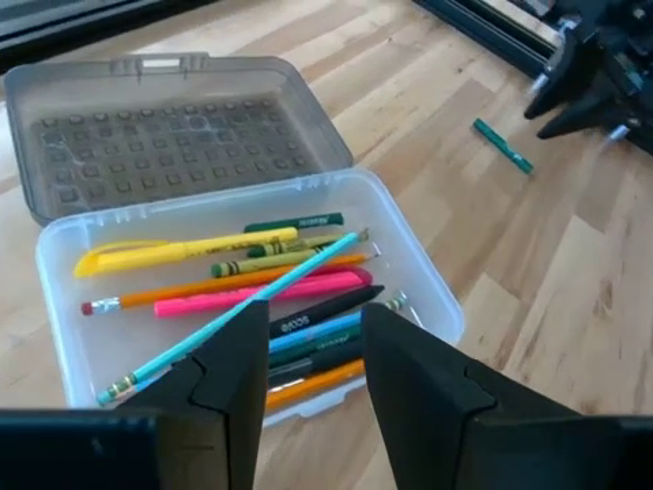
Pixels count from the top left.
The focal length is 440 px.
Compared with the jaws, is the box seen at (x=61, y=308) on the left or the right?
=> Left, as far as I can tell.
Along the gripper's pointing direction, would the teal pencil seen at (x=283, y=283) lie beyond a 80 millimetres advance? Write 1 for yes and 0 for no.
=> 1
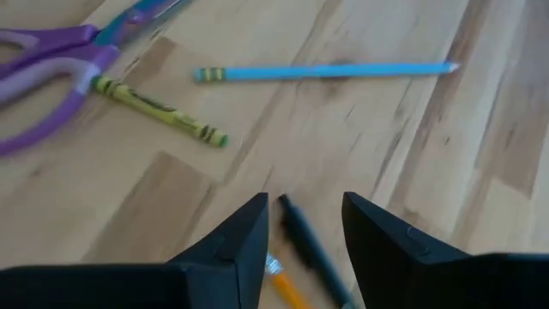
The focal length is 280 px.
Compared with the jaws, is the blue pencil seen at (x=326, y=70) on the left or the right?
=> Right, as far as I can tell.
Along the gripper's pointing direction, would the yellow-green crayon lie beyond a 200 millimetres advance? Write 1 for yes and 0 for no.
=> 0
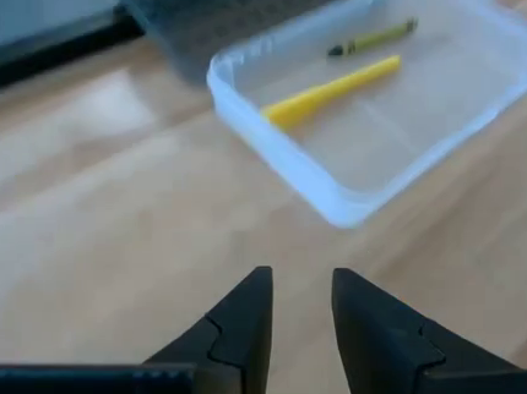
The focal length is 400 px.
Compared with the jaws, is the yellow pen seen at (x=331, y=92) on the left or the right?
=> Right, as far as I can tell.
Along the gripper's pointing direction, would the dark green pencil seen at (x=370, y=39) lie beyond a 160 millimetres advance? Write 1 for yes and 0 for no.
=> 1
